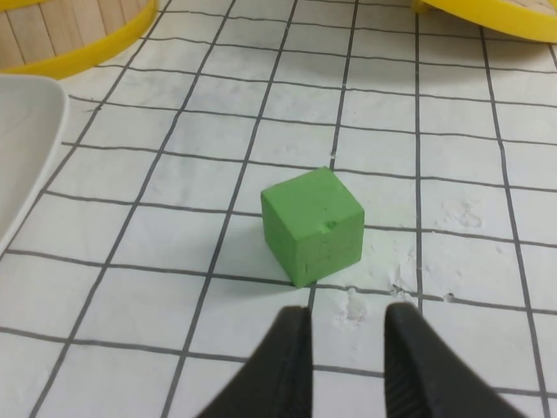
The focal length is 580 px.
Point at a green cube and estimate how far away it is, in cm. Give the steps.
Pixel: (311, 223)
Opposite edges: (292, 178), (336, 271)
Span in the image = √((336 - 292)² + (271 - 178)²) = 103 px
Real span ≈ 4.7 cm
Distance = focal length · real span / span in the image = 580 · 4.7 / 103 = 26.5 cm
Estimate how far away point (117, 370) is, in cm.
23.3
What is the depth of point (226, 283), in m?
0.266
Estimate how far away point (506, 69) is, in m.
0.403
